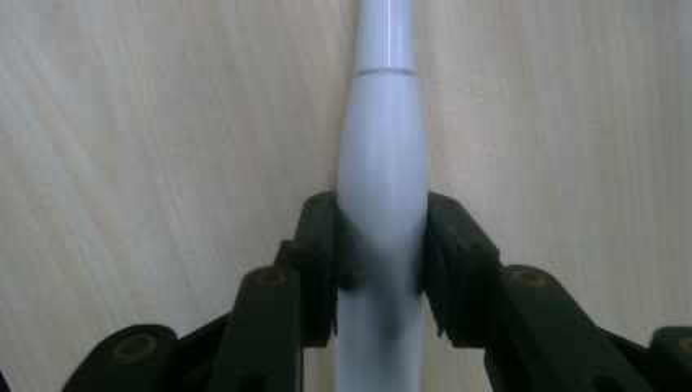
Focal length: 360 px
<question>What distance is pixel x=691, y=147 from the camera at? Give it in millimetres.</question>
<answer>112 millimetres</answer>
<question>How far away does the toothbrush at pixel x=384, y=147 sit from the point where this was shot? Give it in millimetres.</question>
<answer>81 millimetres</answer>
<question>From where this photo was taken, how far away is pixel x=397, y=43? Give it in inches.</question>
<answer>3.2 inches</answer>
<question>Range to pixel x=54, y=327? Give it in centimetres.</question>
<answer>12.2 centimetres</answer>
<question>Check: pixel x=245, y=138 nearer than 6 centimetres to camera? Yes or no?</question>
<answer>no</answer>
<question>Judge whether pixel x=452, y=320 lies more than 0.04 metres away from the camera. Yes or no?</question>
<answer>yes</answer>
